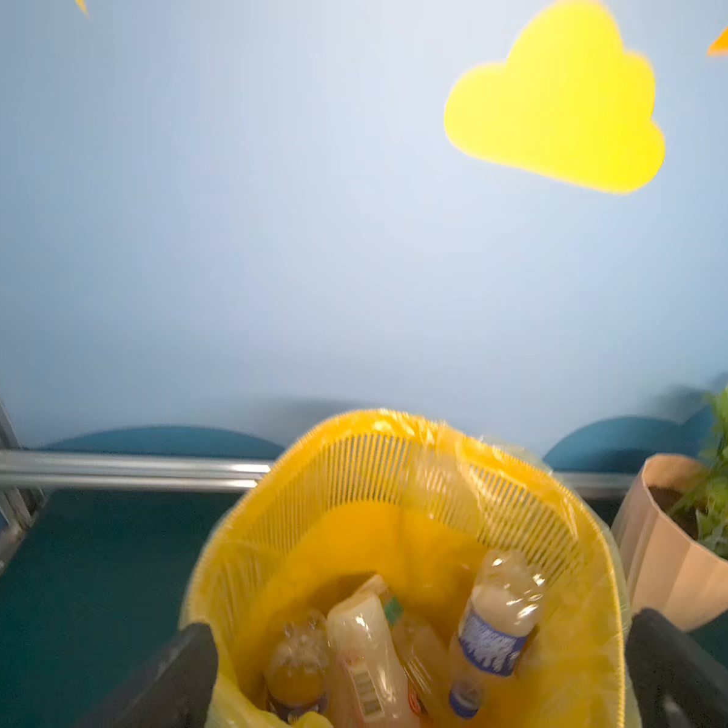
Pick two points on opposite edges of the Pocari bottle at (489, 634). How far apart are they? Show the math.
True size ≈ 5.4 cm
Edges: (459, 623), (522, 647)
Apparent size = sqrt((522 - 459)^2 + (647 - 623)^2) = 67 px
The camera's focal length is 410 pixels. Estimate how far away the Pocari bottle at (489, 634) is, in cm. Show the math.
Distance = focal length * true size / apparent size = 410 * 5.4 / 67 = 33.0 cm
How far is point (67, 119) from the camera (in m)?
0.339
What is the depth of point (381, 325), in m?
0.504
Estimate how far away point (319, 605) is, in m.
0.397
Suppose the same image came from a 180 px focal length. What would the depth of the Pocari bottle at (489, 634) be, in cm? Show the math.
Distance = focal length * true size / apparent size = 180 * 5.4 / 67 = 14.5 cm
